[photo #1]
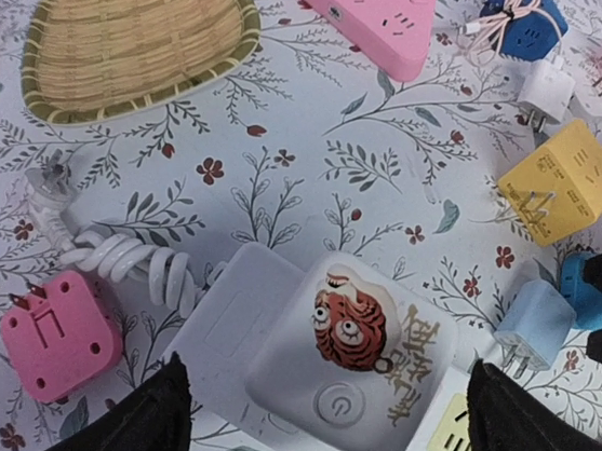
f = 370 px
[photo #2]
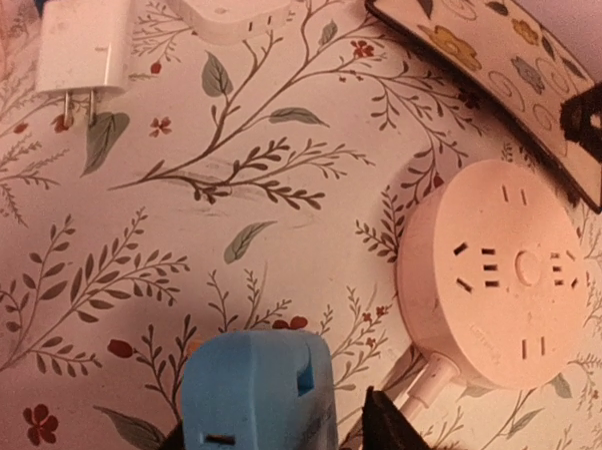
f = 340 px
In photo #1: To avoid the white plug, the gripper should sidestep left.
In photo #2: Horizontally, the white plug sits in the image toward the left.
